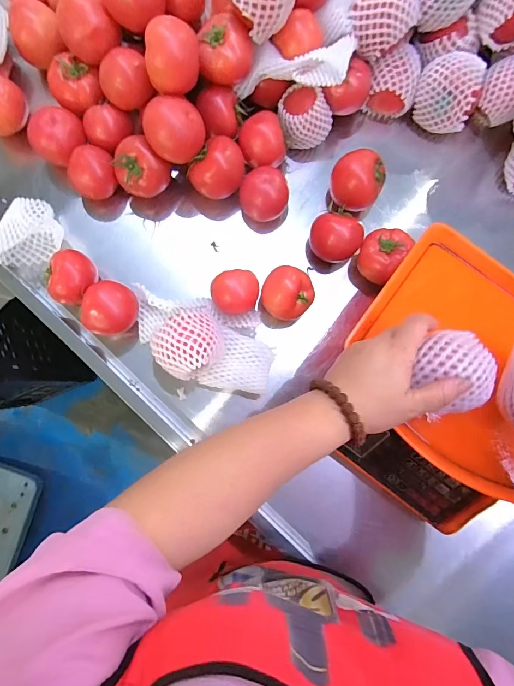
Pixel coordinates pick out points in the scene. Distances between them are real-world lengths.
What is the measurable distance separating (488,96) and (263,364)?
1.674ft

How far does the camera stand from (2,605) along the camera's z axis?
0.727ft

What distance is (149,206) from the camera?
560mm

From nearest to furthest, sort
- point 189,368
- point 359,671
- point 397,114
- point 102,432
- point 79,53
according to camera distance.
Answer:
point 359,671
point 189,368
point 79,53
point 397,114
point 102,432

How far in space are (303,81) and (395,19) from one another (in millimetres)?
140

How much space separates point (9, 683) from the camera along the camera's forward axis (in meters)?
0.165

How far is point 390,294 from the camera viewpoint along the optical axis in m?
0.399

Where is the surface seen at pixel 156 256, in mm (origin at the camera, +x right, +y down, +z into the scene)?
(-166, -142, 588)

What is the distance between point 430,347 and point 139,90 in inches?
18.78

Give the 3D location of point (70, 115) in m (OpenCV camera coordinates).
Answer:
(-0.259, -0.315, 0.495)

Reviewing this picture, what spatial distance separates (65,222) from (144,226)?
114mm

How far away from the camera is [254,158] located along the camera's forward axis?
0.502 m

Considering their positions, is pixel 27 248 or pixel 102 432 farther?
pixel 102 432

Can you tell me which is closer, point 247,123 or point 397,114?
point 247,123

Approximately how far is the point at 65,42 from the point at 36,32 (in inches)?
3.03

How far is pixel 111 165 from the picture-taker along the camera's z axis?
0.492 metres

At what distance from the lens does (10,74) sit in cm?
53.8

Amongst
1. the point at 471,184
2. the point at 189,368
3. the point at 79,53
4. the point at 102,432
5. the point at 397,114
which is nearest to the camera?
the point at 189,368

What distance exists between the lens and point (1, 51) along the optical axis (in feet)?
1.612

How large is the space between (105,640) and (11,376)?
2.822 feet

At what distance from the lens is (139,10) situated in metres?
0.440

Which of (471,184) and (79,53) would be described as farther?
(471,184)

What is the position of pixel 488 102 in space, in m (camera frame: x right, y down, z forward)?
(0.338, -0.352, 0.522)
